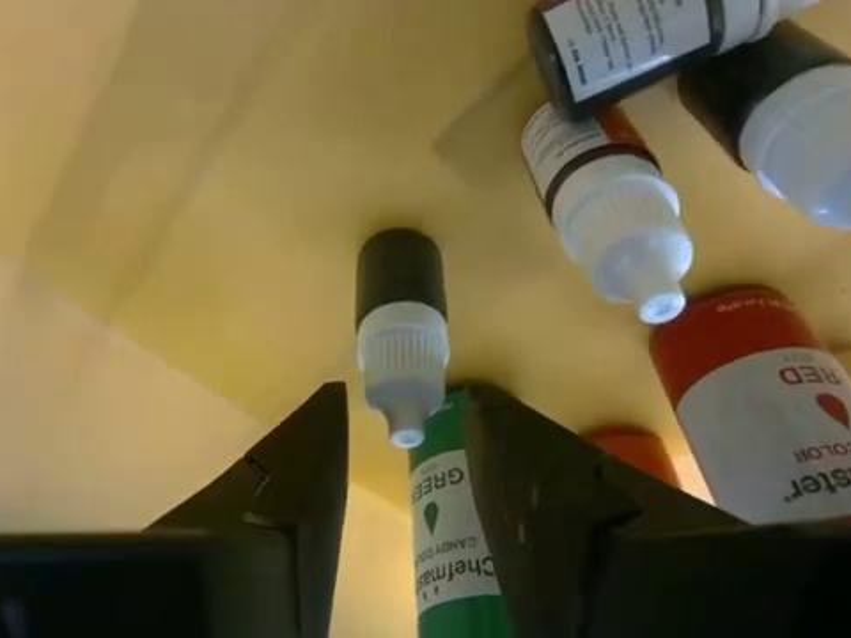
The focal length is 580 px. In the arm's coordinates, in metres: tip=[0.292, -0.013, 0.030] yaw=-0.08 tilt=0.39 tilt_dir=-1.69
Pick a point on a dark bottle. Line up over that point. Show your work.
Dark bottle: at (398, 328)
Spot straight below the gripper: (417, 413)
Error right in the image ≈ -0.004 m
Error up in the image ≈ 0.016 m
Image right, in the arm's axes = (cos(yaw), sin(yaw)) = (cos(-0.08), sin(-0.08)) = (0.997, -0.080)
Image up, in the arm's axes = (-sin(yaw), cos(yaw)) = (0.080, 0.997)
Move = error right * image right + error up * image up = -0.004 * (0.997, -0.080) + 0.016 * (0.080, 0.997) = (-0.003, 0.016) m
Goal = tip + move = (0.292, -0.013) + (-0.003, 0.016) = (0.289, 0.003) m
Length of the move = sqrt((-0.003)^2 + 0.016^2) = 0.016 m
Already lined up (within 0.02 m)? 0.016 < 0.02, so yes
